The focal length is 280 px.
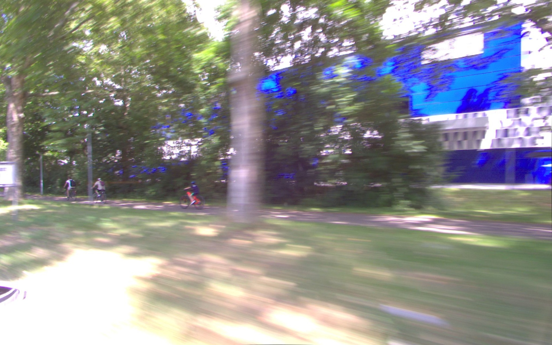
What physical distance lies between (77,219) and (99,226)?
7.89 ft

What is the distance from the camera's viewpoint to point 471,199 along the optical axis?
18.4 metres

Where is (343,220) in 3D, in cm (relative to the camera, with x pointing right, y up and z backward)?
(256, -159, -1076)

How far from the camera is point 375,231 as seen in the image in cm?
796

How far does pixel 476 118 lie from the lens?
22.9 m

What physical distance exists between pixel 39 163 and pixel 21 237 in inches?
1626

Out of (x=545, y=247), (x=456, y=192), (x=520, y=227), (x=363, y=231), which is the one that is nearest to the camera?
(x=545, y=247)

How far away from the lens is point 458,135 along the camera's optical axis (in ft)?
84.2

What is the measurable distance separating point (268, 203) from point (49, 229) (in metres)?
13.1

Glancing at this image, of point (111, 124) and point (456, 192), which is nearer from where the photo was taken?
point (456, 192)

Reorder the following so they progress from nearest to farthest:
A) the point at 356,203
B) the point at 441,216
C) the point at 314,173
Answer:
the point at 441,216 → the point at 356,203 → the point at 314,173

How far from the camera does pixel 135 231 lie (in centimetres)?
656

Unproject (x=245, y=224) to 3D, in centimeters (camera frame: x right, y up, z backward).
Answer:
(-68, -97, -617)

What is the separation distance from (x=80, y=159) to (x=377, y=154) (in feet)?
84.1

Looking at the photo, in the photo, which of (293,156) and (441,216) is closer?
(441,216)

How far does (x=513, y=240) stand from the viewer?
20.5 feet

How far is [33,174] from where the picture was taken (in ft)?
123

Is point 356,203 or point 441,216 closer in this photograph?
point 441,216

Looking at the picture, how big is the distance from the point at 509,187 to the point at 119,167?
3293cm

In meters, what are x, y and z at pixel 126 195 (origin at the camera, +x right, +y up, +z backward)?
(-14.19, -1.64, -26.64)

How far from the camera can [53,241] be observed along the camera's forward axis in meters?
5.81

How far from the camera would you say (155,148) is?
67.2 ft

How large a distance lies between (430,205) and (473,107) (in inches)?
623
